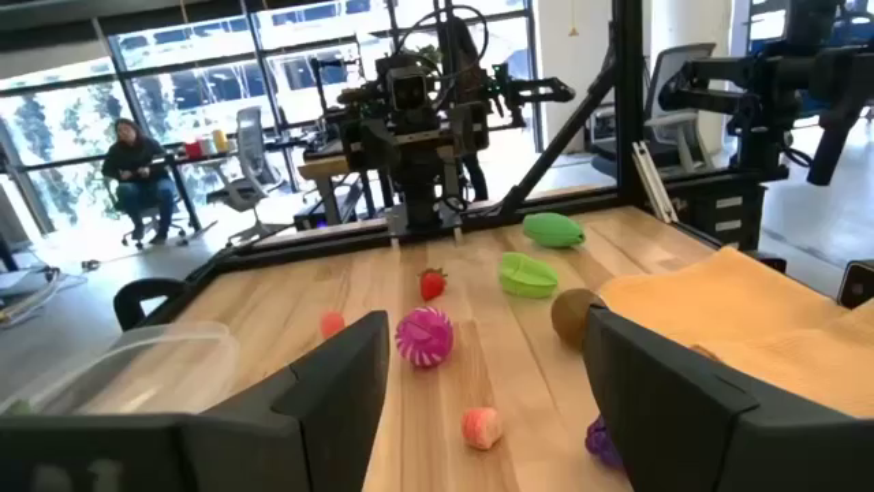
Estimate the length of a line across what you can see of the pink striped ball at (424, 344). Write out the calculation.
Actual size: about 5.3 cm
Endpoints: (424, 308), (424, 366)
Apparent size = 366 - 308 = 58 px
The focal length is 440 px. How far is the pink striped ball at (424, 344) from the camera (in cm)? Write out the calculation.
Distance = focal length * actual size / apparent size = 440 * 5.3 / 58 = 40.2 cm
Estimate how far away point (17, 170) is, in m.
4.157
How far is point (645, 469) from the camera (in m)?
0.078
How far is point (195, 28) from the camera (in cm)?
392.5
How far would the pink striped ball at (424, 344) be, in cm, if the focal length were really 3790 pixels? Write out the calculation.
Distance = focal length * actual size / apparent size = 3790 * 5.3 / 58 = 346.3 cm
